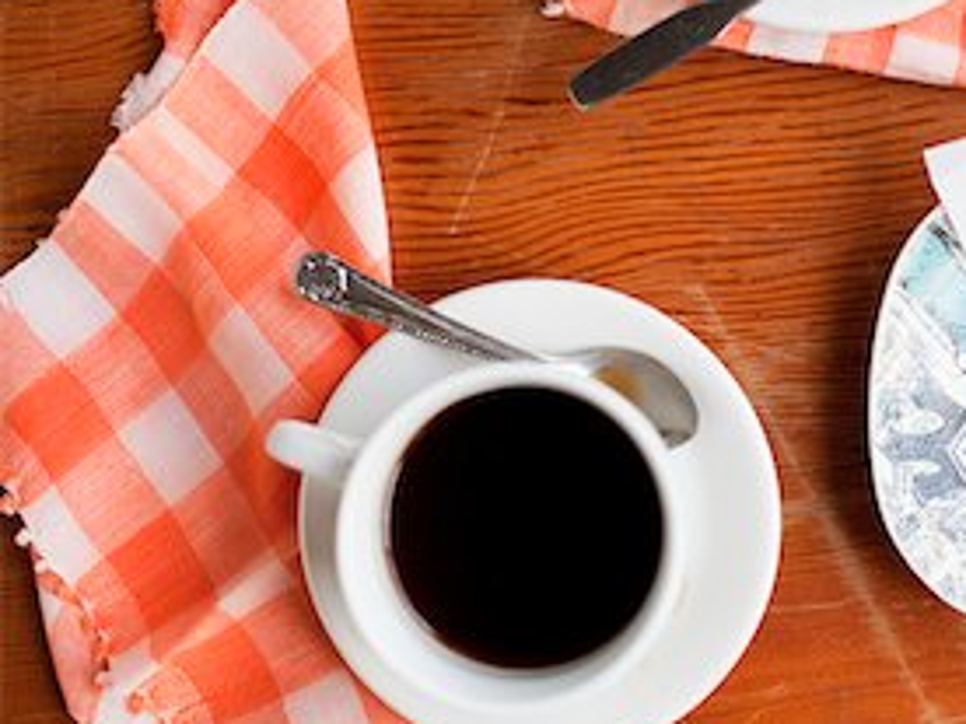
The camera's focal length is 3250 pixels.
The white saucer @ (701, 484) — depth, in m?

0.895m

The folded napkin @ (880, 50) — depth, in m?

0.923m

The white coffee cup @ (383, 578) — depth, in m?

0.866m

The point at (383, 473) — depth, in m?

0.856m

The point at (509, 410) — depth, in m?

0.862m

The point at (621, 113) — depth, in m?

0.934m

